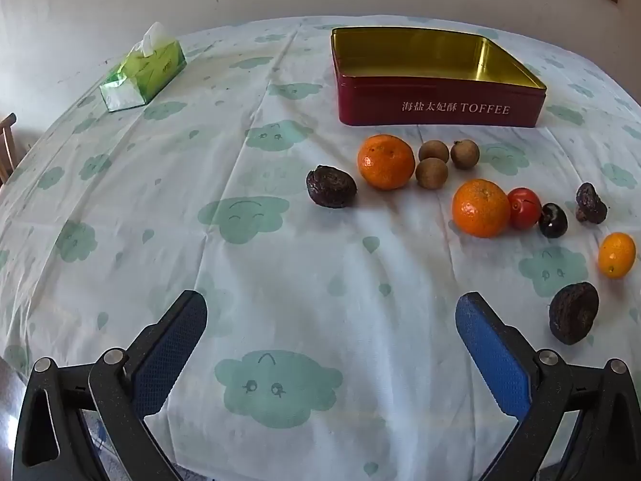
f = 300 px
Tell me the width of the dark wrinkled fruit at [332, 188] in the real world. ~36 millimetres
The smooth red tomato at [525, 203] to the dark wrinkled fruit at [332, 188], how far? ~137 millimetres
